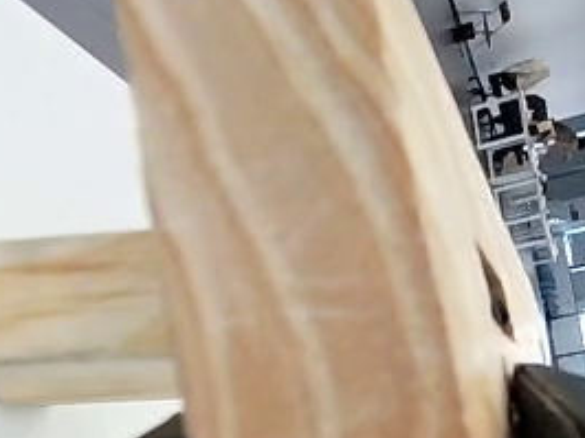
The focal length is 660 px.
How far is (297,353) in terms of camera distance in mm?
65

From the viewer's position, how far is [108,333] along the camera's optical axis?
0.309 feet

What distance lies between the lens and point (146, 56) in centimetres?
8.2

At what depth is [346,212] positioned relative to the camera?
0.07 m

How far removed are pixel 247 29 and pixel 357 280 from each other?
0.03 metres

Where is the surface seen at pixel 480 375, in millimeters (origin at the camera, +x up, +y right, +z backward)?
(-16, 20, -67)

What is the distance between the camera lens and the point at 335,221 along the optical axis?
0.226 feet

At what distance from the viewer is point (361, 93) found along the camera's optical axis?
74 millimetres

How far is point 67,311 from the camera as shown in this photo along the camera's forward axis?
98 millimetres

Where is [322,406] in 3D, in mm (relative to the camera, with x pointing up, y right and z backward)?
(-18, 3, -63)

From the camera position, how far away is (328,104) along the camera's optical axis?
0.07 meters

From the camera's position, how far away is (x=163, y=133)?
0.08 m

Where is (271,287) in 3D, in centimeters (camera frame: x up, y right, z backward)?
(-0.7, -0.2, -6.8)

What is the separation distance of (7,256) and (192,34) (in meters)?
0.05
